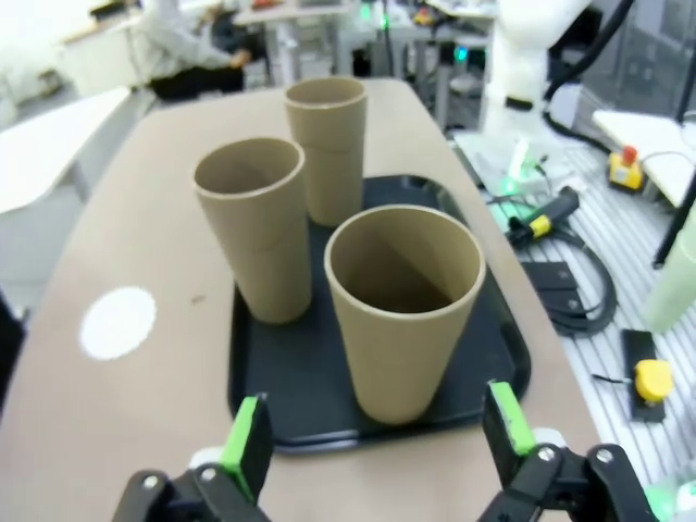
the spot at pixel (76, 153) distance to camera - 0.721 m.
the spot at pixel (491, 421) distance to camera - 0.118 m.
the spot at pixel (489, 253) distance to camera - 0.426 m.
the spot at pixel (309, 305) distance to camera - 0.388 m.
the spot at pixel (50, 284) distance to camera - 0.429 m.
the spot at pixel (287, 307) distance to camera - 0.358 m.
